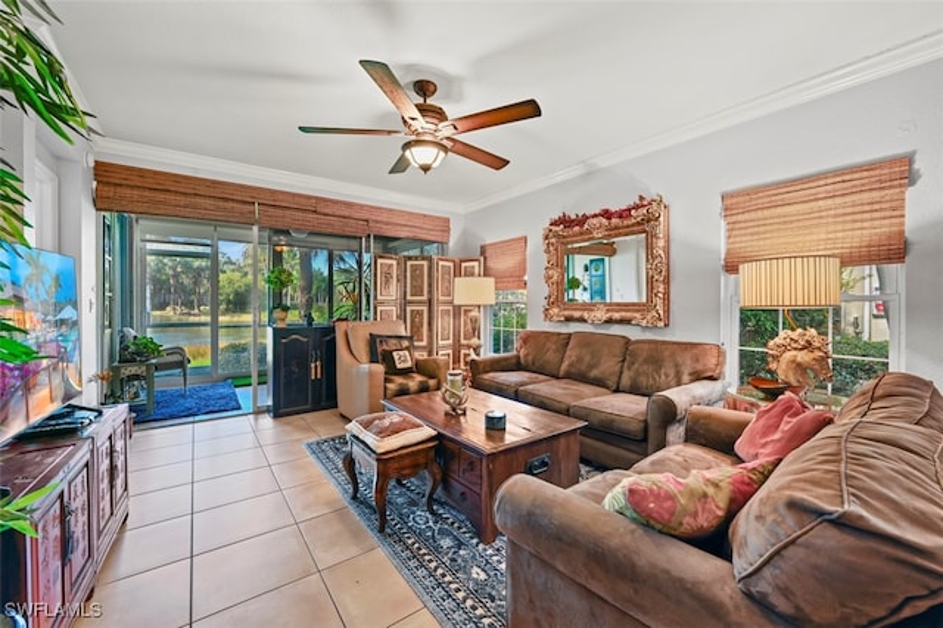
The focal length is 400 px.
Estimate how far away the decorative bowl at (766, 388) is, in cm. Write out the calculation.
Opposite edges: (749, 377), (783, 394)
Physical size ~ 22.1 cm
Size in the image = sqrt((783 - 749)**2 + (394 - 377)**2) = 38 px
Depth = focal length * physical size / size in the image = 400 * 22.1 / 38 = 232.6 cm
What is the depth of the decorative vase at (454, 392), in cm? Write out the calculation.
Opposite edges: (454, 370), (454, 414)
Physical size ~ 29.2 cm
Size in the image = 414 - 370 = 44 px
Depth = focal length * physical size / size in the image = 400 * 29.2 / 44 = 265.5 cm
